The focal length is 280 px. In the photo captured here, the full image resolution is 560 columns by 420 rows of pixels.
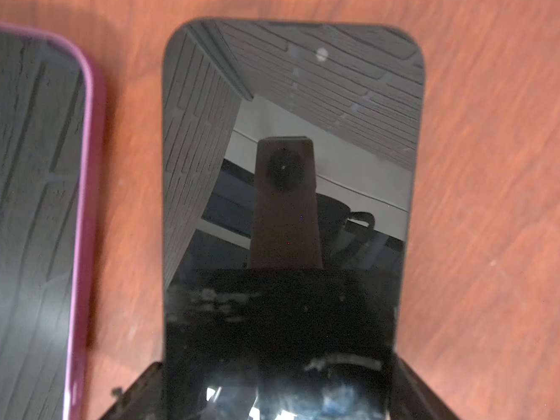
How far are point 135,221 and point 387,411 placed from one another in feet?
0.33

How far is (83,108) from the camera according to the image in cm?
8.6

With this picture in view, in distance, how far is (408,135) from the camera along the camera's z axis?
8.6 cm

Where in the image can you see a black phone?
(291,166)

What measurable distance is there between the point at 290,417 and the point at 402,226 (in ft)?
0.20

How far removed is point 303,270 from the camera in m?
0.09

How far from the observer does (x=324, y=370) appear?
84mm

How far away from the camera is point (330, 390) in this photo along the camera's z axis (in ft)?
0.28

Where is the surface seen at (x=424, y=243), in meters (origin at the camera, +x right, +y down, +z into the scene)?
(0.050, 0.011, 0.098)

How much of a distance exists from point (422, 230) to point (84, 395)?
0.13 m

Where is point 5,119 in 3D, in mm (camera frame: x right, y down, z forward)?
(-85, -26, 87)

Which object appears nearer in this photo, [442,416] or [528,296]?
[442,416]

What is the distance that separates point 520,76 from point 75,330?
16.5 centimetres

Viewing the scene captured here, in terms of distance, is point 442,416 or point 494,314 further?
point 494,314

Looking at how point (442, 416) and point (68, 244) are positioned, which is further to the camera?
point (68, 244)

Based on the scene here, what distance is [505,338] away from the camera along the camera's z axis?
100mm

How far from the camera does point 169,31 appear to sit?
9.0 cm

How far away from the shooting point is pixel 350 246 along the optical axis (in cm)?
8.6
